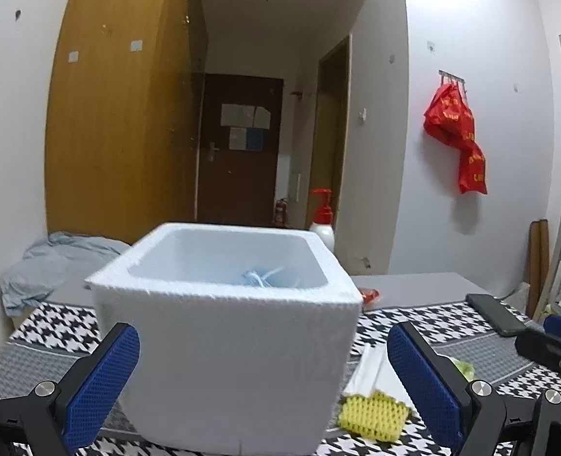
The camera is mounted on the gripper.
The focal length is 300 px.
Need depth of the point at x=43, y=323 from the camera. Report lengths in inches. 12.9
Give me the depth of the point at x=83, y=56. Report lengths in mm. 1087
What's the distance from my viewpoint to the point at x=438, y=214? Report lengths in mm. 1506
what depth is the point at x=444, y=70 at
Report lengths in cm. 132.2
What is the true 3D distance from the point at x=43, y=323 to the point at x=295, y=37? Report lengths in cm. 395.8
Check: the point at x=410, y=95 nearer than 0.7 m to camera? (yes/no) no
